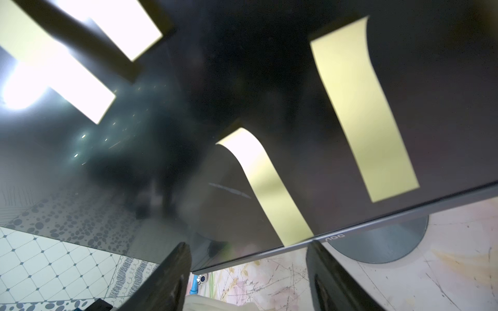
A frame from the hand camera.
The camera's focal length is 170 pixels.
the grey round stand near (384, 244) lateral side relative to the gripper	right
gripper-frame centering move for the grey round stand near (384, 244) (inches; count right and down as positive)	(9.3, 7.0)
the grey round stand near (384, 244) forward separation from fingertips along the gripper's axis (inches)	5.6
